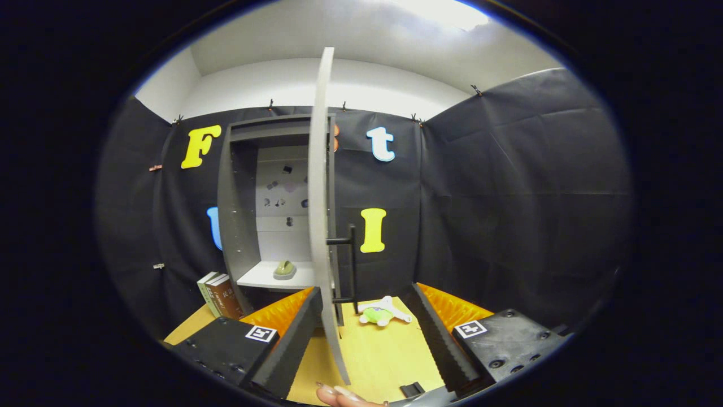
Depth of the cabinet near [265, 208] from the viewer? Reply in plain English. Measured from the camera, the cabinet near [265, 208] is 0.768 m away.
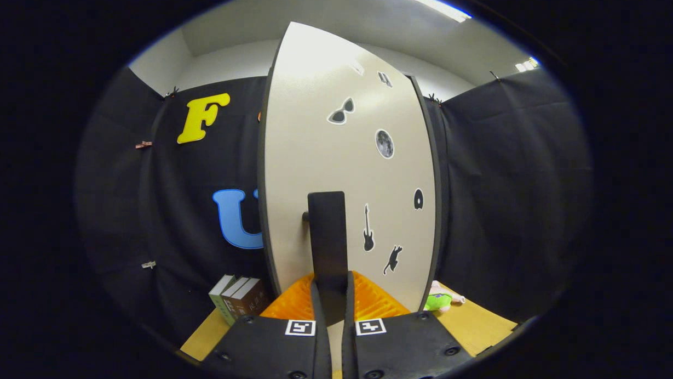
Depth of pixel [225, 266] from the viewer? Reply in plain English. Measured from the camera, pixel [225, 266] is 0.550 m away.
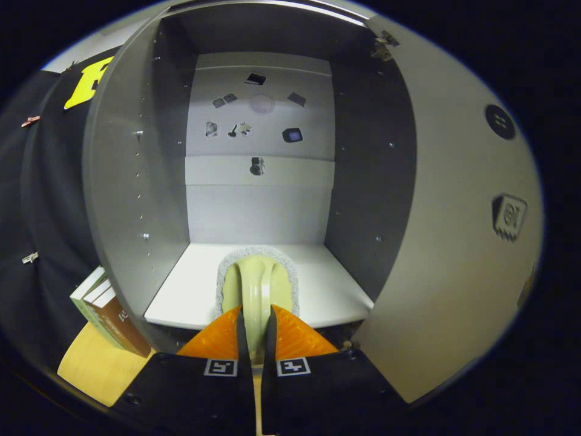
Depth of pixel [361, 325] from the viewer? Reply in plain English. Measured from the camera, pixel [361, 325] is 0.277 m away.
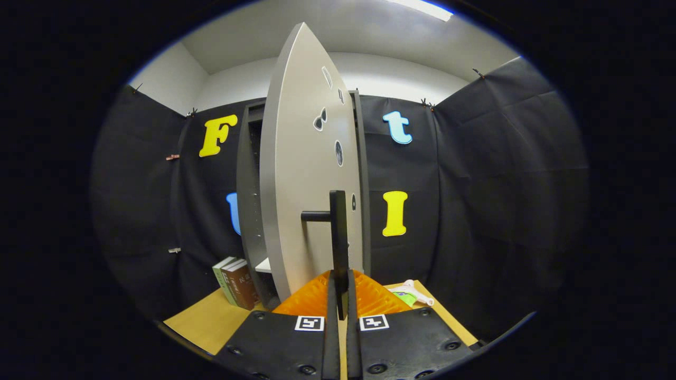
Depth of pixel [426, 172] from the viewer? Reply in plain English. Measured from the camera, pixel [426, 172] is 0.901 m away.
